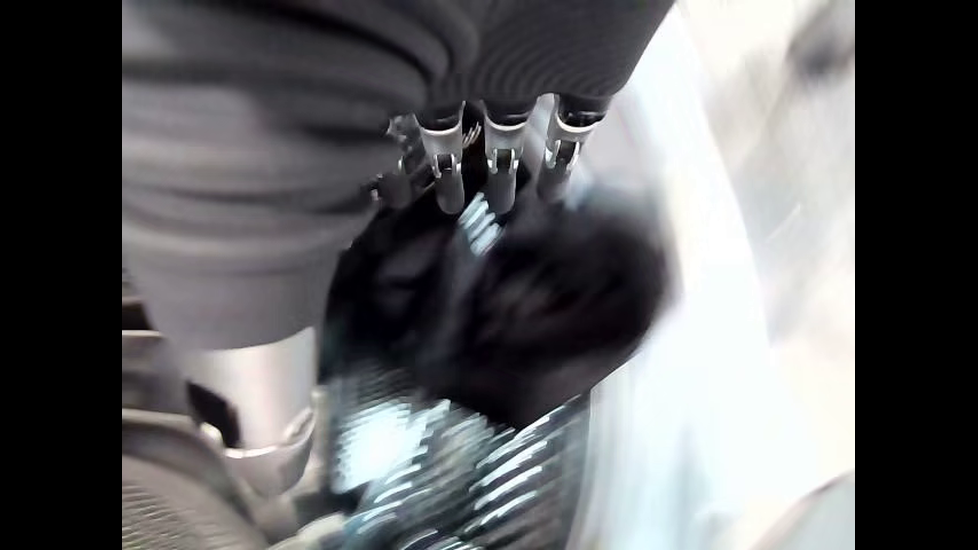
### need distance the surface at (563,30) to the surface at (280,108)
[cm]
5.0 cm.

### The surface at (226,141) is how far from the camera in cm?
3.7 cm.

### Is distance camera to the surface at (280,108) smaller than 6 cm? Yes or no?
Yes.

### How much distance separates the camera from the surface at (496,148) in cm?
13.2 cm.

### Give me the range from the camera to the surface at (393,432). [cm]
13.3 cm.

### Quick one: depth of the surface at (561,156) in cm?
13.3 cm.

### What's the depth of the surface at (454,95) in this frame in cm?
6.8 cm.

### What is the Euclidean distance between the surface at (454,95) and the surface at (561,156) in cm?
7.5 cm.

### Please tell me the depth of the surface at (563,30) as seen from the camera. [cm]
6.3 cm.

